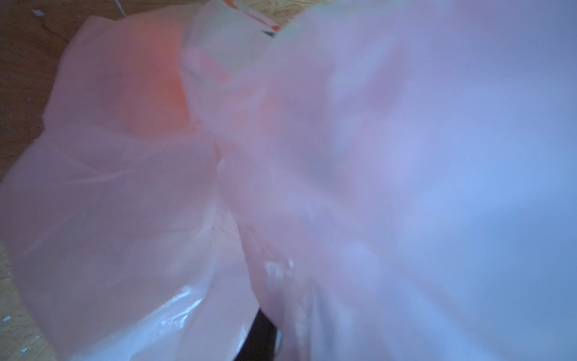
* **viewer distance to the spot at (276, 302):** 7 cm.
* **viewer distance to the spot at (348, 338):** 13 cm.
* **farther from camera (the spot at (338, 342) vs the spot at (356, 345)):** The spot at (356, 345).
